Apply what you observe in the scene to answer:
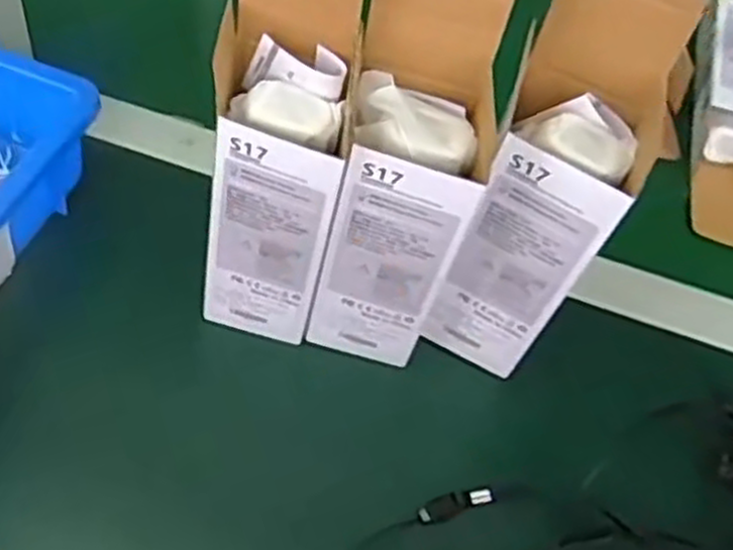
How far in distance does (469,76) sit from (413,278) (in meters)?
0.107

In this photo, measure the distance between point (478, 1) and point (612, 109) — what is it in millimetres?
96

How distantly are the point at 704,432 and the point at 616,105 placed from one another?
216 mm

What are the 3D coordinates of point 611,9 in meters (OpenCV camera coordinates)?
(0.109, -0.121, 0.368)

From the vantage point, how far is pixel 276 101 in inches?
14.41

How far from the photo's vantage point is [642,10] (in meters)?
0.361

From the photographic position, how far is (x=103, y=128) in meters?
0.537

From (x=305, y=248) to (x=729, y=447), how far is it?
27.3 cm

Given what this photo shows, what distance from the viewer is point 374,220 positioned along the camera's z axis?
39.1 centimetres

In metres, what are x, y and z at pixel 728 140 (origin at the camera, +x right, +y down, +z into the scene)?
(0.262, -0.102, 0.620)

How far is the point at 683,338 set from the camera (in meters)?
0.545

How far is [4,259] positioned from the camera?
0.470m

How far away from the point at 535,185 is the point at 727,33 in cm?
37.4

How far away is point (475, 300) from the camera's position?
1.525 ft

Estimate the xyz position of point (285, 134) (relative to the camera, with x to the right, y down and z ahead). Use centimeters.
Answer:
(-3.9, -6.6, 36.5)

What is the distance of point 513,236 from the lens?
1.365 feet

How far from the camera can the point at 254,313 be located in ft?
1.551

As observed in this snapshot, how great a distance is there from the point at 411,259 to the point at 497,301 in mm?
70
